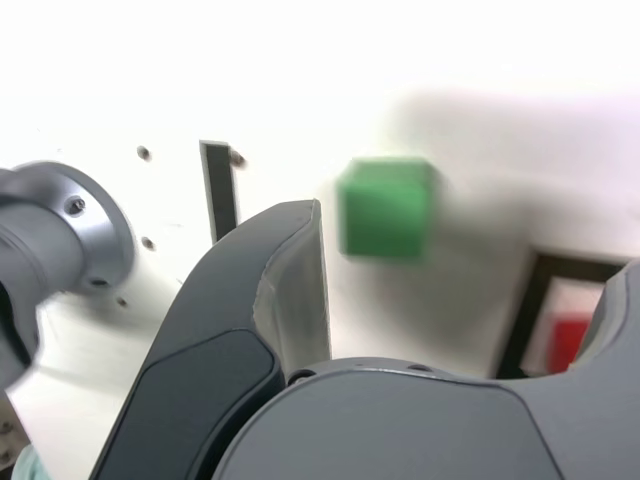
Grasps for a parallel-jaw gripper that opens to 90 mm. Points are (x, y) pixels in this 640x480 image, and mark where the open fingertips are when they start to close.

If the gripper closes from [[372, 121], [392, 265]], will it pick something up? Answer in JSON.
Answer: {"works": true}

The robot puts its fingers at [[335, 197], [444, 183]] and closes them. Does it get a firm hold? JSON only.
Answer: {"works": true}

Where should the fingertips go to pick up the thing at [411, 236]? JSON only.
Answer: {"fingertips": [[330, 197], [448, 203]]}

